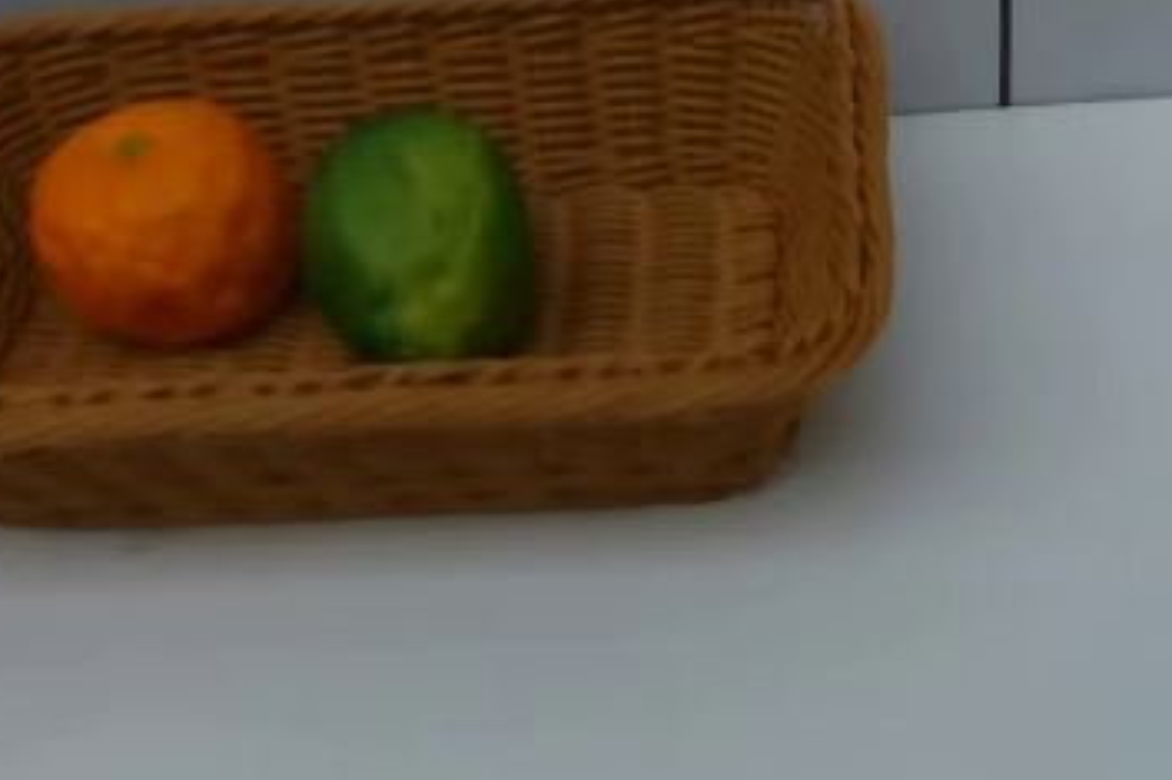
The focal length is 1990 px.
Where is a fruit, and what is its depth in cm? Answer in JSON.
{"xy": [161, 204], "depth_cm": 54.4}
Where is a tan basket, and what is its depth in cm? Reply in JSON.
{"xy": [692, 127], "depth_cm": 61.3}
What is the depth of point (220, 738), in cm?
49.4
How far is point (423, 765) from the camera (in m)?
0.481
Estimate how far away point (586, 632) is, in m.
0.507
